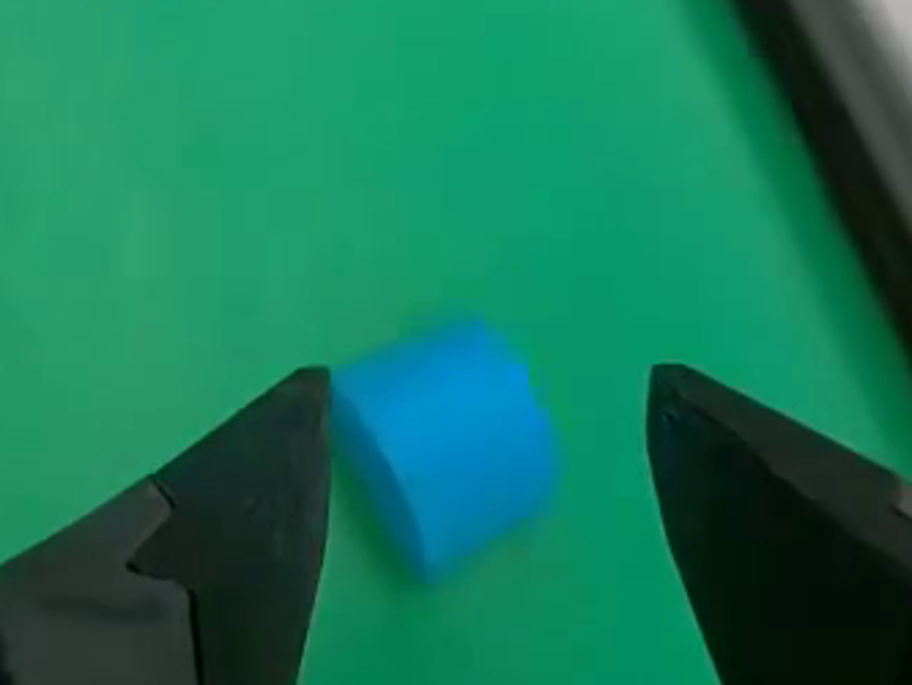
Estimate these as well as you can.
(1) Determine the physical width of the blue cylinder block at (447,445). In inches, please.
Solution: 1.4 in wide.
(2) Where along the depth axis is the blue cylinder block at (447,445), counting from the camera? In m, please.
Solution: Roughly 0.148 m from the viewpoint.
